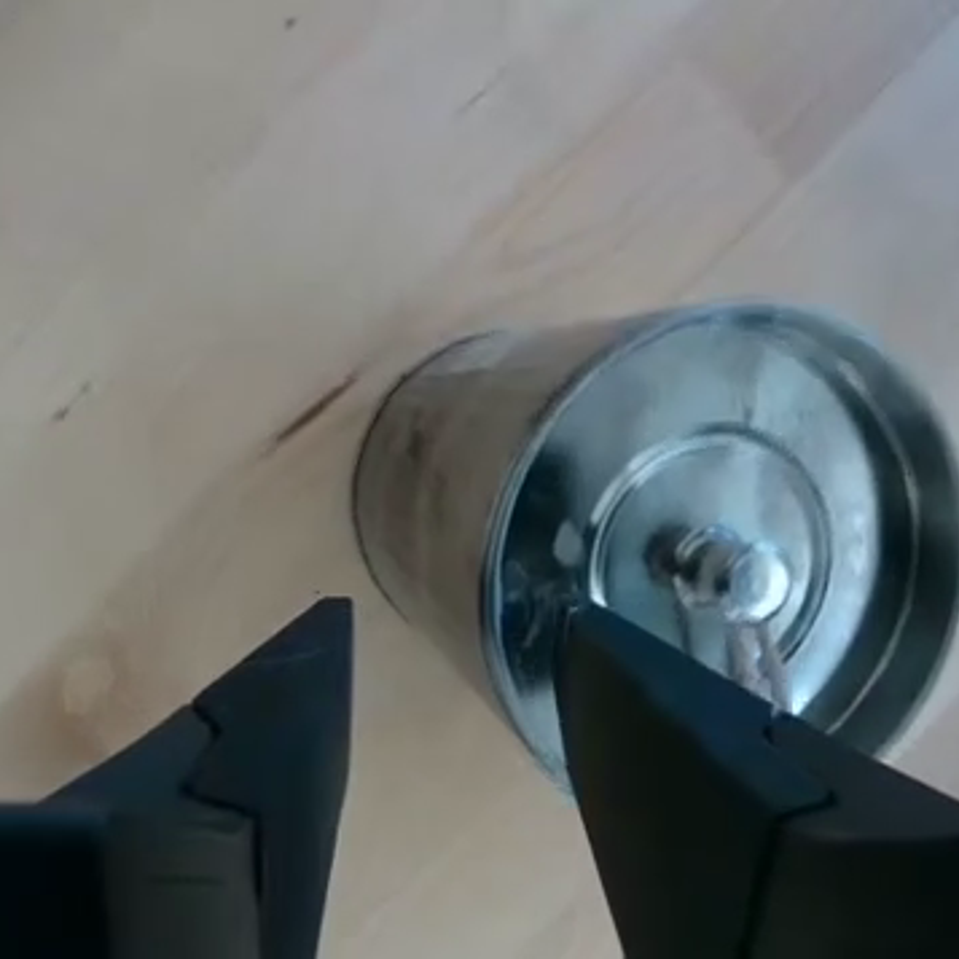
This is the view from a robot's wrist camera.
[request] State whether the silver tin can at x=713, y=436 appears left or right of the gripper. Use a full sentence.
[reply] The lateral correction needed for the silver tin can at x=713, y=436 is to the right.
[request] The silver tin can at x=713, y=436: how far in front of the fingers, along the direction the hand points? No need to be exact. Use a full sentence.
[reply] The along-axis distance from the fingertips to the silver tin can at x=713, y=436 works out to 0.02 m.
